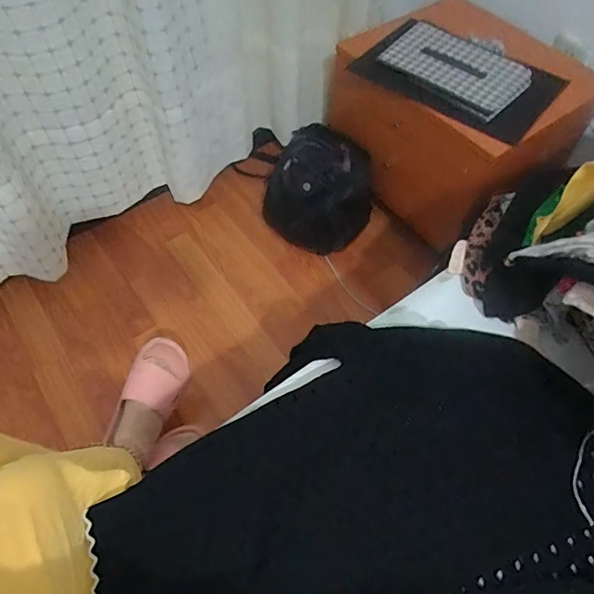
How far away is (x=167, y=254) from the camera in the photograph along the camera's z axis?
1.286 meters

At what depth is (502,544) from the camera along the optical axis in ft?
1.520

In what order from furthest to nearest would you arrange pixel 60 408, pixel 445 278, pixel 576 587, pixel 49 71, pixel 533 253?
1. pixel 60 408
2. pixel 49 71
3. pixel 445 278
4. pixel 533 253
5. pixel 576 587

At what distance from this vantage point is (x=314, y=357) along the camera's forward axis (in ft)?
2.031

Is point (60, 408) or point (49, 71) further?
point (60, 408)

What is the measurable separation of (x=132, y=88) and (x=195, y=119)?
15.3 cm

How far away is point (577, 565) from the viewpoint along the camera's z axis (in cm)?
45.7

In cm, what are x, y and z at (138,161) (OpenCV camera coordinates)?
(-40.9, -34.9, 122.8)

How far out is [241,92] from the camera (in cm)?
124.1

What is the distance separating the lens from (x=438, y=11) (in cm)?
115.7

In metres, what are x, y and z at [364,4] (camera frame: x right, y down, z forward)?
(0.162, -0.706, 1.151)

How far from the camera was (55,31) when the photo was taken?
0.875 m

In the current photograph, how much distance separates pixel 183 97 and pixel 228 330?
1.761 feet

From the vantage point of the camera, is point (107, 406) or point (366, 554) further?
point (107, 406)

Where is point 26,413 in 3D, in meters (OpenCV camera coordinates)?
(-0.626, 0.268, 1.103)

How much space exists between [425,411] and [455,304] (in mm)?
167

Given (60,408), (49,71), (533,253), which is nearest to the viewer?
(533,253)

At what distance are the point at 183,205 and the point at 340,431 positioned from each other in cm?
102.3

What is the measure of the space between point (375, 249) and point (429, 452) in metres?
0.846

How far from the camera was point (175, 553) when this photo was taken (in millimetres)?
482

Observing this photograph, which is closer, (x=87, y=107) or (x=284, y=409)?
(x=284, y=409)

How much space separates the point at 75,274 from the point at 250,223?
480mm

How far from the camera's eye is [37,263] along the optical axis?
111.6 cm
